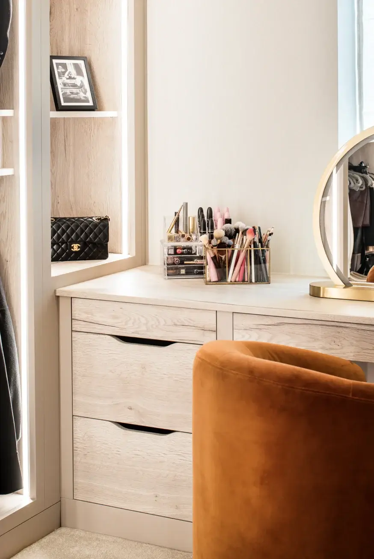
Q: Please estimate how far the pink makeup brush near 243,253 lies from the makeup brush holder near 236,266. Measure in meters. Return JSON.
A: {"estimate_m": 0.05}
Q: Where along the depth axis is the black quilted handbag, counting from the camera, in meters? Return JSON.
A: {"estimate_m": 3.57}
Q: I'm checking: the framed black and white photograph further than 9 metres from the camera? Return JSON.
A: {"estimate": false}
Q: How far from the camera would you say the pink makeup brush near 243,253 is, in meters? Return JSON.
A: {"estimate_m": 3.37}
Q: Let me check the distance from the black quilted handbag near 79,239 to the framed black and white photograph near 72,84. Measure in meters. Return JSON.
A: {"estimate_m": 0.59}
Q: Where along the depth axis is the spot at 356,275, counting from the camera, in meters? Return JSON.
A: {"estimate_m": 3.18}
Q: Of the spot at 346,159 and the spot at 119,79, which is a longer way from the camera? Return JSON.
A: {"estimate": "spot at 119,79"}
